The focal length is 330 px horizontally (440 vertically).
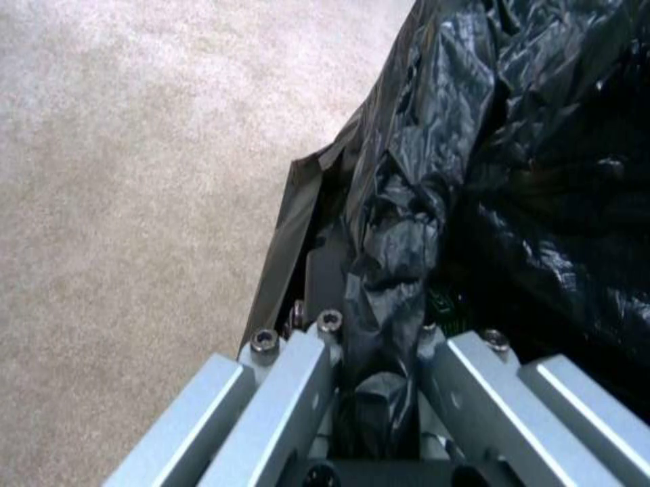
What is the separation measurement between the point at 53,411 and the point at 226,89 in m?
0.552

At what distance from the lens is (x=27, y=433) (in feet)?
1.082

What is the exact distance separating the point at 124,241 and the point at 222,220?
14.3cm

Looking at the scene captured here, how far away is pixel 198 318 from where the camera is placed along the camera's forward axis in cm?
44.7

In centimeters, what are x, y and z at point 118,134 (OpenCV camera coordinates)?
(-36.1, -13.7, 56.8)

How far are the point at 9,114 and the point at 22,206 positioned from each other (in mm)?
158

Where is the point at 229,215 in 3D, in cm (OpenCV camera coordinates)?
(-16.3, -3.0, 55.5)

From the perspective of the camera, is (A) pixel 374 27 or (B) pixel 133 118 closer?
(B) pixel 133 118

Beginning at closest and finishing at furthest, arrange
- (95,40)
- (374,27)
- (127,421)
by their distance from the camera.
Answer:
(127,421) → (95,40) → (374,27)

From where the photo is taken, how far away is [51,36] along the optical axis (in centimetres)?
63.9

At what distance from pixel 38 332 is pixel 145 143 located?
0.289 metres

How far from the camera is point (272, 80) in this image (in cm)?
81.2

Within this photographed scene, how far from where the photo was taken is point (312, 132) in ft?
2.464

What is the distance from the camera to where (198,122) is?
648 mm

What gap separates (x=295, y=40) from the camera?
37.62 inches

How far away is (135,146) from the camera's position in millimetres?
566
